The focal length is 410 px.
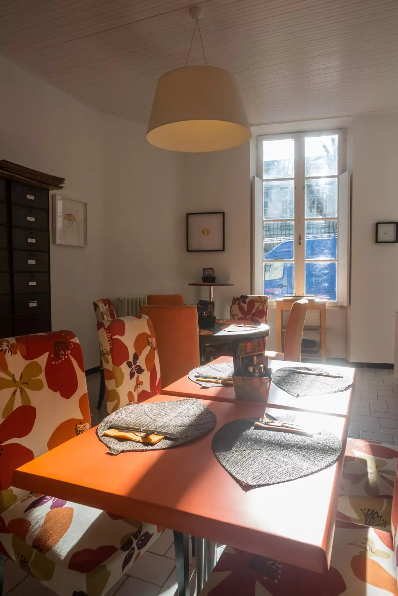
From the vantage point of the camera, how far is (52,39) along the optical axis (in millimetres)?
3273

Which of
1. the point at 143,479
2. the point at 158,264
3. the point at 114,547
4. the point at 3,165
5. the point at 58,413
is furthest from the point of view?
the point at 158,264

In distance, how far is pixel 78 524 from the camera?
1139 mm

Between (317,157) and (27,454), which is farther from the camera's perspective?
(317,157)

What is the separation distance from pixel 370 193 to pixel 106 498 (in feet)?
16.4

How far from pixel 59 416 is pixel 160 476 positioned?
67cm

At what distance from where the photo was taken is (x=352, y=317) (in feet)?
16.7

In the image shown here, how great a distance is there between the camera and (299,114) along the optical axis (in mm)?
4984

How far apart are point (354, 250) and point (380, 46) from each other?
2251 millimetres

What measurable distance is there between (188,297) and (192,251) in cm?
64

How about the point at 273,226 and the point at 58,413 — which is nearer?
the point at 58,413

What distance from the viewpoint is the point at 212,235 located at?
5535 mm

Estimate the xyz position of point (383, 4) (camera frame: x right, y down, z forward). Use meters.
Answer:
(1.31, -2.10, 2.91)

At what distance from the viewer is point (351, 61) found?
3691 millimetres

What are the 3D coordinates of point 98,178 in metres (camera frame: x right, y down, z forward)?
(-1.18, -1.40, 4.77)

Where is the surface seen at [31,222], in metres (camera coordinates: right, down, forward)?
(-1.36, -0.62, 3.32)

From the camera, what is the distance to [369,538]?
1.10 m

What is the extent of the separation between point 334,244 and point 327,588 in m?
5.03

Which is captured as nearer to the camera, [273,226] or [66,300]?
[66,300]

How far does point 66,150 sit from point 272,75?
219 centimetres

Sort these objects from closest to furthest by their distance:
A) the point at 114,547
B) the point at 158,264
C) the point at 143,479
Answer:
1. the point at 143,479
2. the point at 114,547
3. the point at 158,264

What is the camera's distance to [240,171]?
213 inches

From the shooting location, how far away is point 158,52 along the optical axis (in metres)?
3.51
